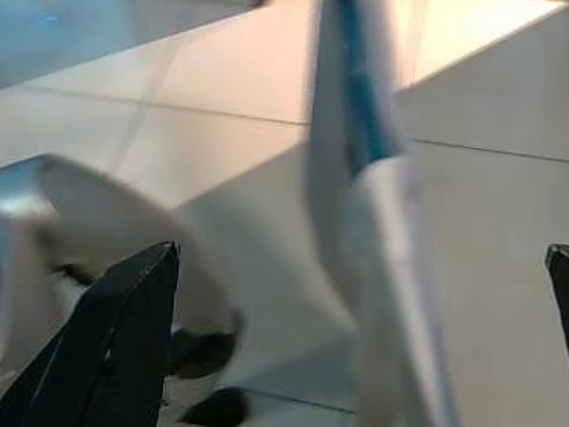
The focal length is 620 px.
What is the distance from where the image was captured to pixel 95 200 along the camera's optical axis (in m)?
0.506

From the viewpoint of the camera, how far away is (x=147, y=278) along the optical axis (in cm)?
9.7

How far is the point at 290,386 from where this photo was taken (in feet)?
3.205

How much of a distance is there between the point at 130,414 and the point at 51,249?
0.425m

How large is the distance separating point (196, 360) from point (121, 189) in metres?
0.274

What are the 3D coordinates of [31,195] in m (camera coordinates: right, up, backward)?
(-0.185, 0.013, -0.460)

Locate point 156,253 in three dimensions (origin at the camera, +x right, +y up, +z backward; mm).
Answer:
(-22, -7, -109)

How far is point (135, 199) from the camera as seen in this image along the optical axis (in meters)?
0.552

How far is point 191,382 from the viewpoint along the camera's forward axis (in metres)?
0.766

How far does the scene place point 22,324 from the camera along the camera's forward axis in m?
0.381

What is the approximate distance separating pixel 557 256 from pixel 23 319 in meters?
0.346

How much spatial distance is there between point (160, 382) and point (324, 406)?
2.962ft

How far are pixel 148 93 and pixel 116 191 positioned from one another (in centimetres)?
83.7

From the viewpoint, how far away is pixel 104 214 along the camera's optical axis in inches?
20.14

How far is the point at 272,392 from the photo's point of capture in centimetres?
97.8

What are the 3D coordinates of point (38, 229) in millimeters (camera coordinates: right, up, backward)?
(-180, -11, -461)

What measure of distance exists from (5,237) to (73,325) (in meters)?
0.343

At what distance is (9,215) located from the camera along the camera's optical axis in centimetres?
44.9
